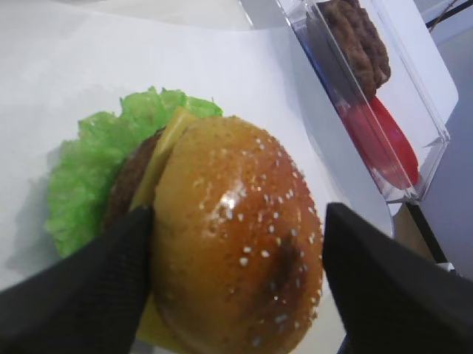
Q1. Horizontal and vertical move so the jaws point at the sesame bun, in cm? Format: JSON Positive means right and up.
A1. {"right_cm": -0.1, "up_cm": 1.4}

